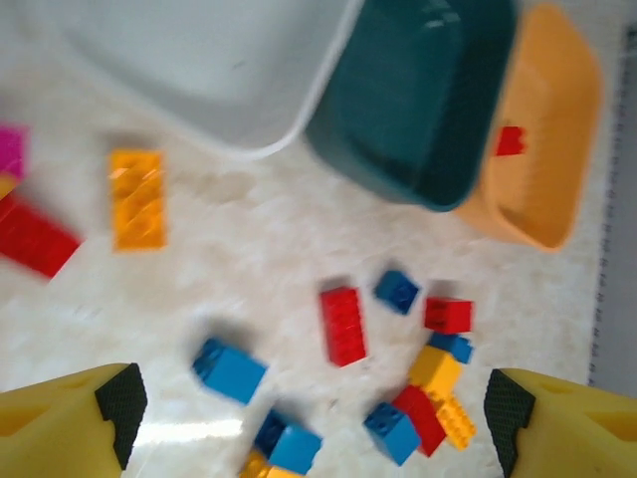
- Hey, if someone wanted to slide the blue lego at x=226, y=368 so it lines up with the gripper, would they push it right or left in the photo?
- Right
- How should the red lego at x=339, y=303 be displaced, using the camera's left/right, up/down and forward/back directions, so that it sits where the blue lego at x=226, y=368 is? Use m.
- Left 0.083 m, down 0.036 m, back 0.062 m
